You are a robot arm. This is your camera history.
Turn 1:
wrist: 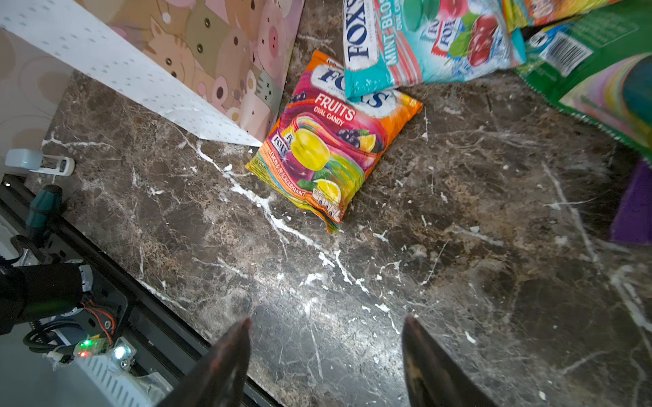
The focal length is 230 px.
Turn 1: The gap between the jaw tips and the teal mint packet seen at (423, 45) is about 9 inches.
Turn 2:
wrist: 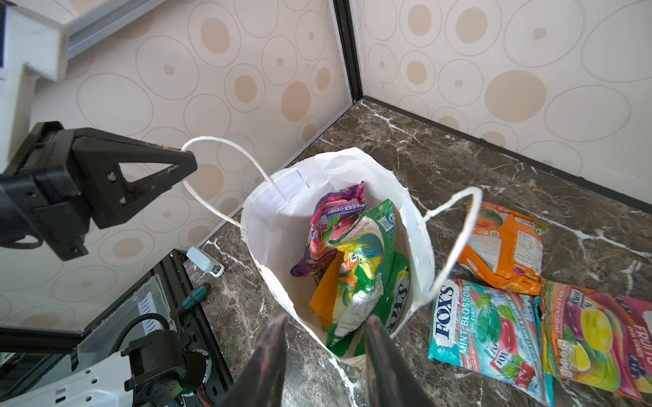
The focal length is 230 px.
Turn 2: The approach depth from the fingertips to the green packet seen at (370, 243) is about 5 inches.
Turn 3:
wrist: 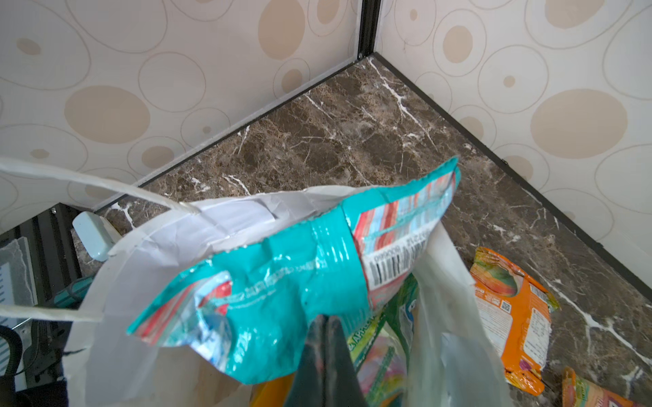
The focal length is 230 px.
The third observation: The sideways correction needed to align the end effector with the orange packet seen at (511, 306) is 10 inches to the right.
